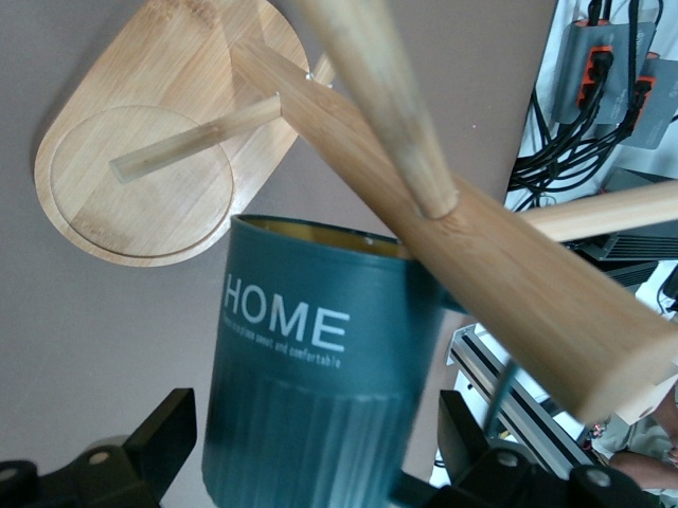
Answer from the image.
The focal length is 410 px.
i need the depth for the spot at (547,179)
A. 47 centimeters
B. 72 centimeters
A. 47 centimeters
Looking at this photo, what's the depth of the spot at (640,47)?
A. 163 centimeters
B. 36 centimeters
C. 77 centimeters
B. 36 centimeters
Tell me how far into the scene the spot at (198,89) sits, measured from the camera.
A. 48 centimeters
B. 27 centimeters
B. 27 centimeters
Find the depth of the spot at (222,421).
A. 2 centimeters
B. 3 centimeters
C. 6 centimeters
D. 13 centimeters
D. 13 centimeters
what is distance of the spot at (83,427) to the camera
A. 16 centimeters
B. 41 centimeters
C. 26 centimeters
B. 41 centimeters
What's the depth of the spot at (646,144) in this frame?
A. 20 centimeters
B. 30 centimeters
C. 46 centimeters
C. 46 centimeters
